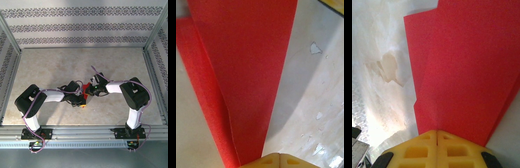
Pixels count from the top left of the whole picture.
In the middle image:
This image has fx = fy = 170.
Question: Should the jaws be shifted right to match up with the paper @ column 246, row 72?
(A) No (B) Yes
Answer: (A) No

